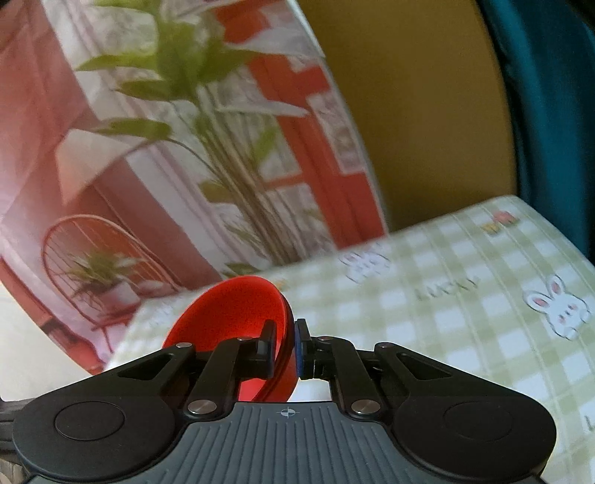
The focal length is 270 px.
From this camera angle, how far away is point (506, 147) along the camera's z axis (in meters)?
0.369

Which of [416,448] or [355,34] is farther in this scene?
[355,34]

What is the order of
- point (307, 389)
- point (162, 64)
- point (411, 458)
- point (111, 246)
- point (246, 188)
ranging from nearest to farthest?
1. point (411, 458)
2. point (307, 389)
3. point (162, 64)
4. point (246, 188)
5. point (111, 246)

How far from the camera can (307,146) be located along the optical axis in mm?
444

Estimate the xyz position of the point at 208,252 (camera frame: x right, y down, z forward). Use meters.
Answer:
(-0.170, -0.020, 0.615)

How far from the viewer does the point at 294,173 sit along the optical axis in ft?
1.564

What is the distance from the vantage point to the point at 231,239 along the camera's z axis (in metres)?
0.586

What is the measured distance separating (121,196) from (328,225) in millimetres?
431

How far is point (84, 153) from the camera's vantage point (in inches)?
17.19

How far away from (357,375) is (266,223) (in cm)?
49.5

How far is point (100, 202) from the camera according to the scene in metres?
0.512

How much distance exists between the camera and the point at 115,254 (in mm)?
614

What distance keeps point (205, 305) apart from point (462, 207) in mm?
518

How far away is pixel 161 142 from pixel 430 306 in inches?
19.99

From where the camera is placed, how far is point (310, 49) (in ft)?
1.111

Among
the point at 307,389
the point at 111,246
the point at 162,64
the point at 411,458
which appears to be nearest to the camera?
the point at 411,458

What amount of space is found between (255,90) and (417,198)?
355 mm

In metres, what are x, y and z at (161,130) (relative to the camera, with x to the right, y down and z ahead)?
(-0.219, -0.233, 0.426)

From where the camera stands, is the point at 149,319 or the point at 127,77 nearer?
the point at 127,77

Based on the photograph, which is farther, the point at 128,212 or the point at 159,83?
the point at 128,212

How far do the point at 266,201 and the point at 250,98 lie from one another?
0.640 ft

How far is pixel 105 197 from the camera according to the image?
50.6 centimetres

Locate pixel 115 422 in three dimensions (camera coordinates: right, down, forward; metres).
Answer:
(-0.036, 0.035, 0.045)
